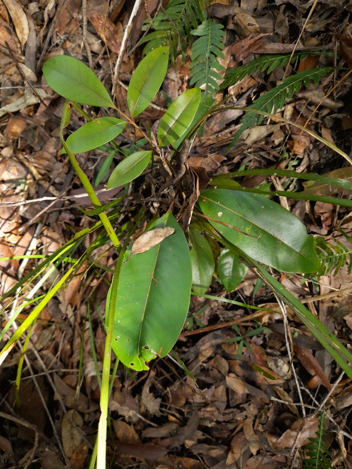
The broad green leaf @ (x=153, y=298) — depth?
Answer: ~316 millimetres
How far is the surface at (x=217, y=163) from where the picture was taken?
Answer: ~460 millimetres
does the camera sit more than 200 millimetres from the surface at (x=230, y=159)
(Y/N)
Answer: Y
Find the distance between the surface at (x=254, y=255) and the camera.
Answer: ~333 millimetres
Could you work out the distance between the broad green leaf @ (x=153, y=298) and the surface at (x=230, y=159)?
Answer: ~248 millimetres
